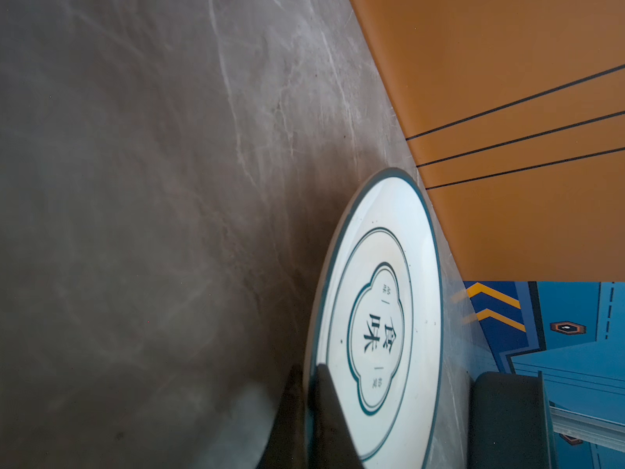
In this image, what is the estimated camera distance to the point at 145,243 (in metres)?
0.07

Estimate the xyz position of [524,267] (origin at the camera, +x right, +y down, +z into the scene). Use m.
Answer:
(0.303, 0.044, 0.380)

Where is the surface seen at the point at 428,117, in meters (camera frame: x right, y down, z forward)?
(0.119, -0.113, 0.271)

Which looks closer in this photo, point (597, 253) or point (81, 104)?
point (81, 104)

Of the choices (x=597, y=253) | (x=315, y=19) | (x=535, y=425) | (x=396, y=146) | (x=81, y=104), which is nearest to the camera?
(x=81, y=104)

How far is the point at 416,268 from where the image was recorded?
0.20 m

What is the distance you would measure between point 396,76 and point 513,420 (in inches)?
14.40

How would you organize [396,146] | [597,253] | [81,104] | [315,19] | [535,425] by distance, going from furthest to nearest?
1. [597,253]
2. [535,425]
3. [396,146]
4. [315,19]
5. [81,104]

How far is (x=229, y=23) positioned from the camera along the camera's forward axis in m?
0.10

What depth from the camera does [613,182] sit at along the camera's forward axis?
25.6 centimetres

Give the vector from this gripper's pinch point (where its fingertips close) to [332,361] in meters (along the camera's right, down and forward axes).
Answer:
(0.011, 0.005, 0.026)

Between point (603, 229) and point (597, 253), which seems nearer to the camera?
point (603, 229)

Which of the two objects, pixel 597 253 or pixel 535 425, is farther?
pixel 597 253

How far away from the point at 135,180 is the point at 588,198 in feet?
1.29

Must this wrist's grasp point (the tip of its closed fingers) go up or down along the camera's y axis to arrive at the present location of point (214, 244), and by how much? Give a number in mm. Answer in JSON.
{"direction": "up", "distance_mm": 46}

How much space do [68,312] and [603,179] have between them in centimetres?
39.7

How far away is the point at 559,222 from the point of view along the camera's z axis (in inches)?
12.09

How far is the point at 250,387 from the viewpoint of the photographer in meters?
0.10

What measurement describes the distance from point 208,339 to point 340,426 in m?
0.05

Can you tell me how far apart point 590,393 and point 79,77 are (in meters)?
0.92

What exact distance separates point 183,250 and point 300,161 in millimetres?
69

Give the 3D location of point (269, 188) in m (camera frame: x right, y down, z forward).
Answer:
(-0.019, -0.019, 0.113)

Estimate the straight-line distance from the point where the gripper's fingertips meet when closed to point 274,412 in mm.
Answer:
24

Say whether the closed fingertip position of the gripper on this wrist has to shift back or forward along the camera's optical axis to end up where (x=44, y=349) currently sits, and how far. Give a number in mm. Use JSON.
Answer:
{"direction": "back", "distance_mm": 36}

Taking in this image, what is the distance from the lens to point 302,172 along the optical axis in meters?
0.13

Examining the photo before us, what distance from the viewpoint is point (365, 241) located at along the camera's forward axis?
0.490ft

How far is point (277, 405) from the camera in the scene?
0.11 m
